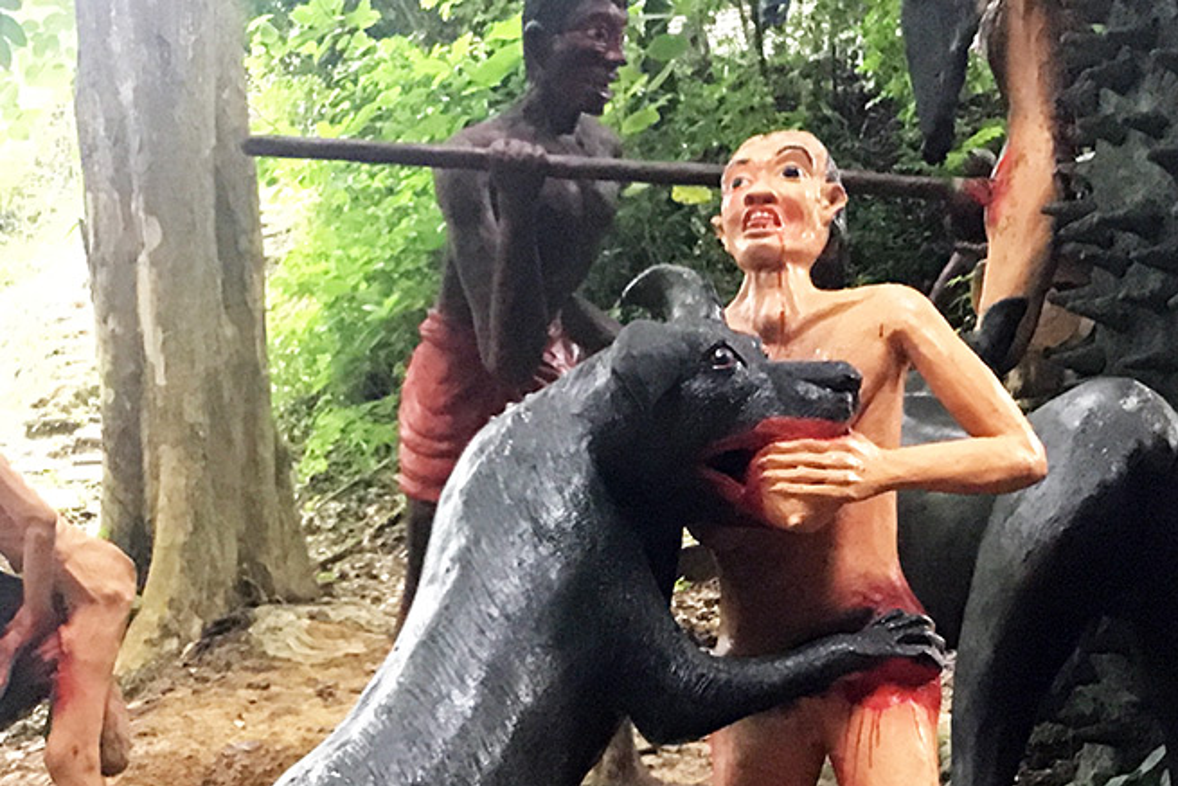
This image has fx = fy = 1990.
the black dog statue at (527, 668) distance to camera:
284.5 cm.
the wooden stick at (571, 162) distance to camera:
433.3 cm.
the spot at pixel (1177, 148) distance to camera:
389.1 cm.
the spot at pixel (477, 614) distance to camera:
286.0 cm.
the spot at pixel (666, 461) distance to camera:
295.2 cm.
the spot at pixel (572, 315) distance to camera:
484.8 cm.
